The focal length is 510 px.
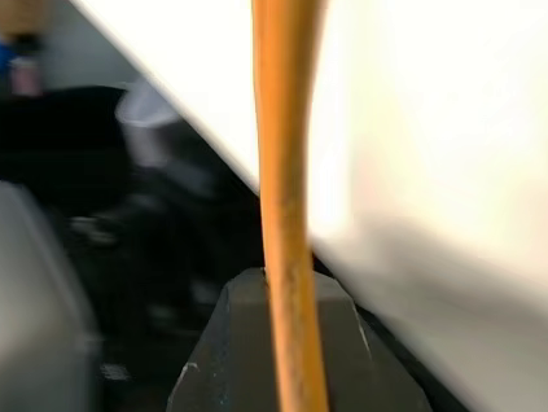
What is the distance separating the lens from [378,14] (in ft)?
0.286

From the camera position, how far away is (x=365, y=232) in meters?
0.103

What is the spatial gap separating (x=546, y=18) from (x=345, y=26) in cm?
3.2

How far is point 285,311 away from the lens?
6.5 cm

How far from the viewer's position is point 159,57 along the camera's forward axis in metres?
0.147

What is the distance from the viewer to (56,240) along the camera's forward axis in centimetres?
22.8

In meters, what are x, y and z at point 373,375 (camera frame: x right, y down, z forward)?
(0.012, 0.021, 0.064)

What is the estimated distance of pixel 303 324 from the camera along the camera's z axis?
0.065 m

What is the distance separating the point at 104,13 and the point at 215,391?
14.3 centimetres

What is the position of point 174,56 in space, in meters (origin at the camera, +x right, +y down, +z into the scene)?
(-0.027, -0.041, 0.141)

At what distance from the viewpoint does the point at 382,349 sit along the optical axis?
70 millimetres

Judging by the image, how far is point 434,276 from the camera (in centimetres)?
8.9

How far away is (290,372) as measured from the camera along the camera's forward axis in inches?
2.39

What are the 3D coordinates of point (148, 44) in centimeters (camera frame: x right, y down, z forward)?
(-3.7, -4.7, 15.0)
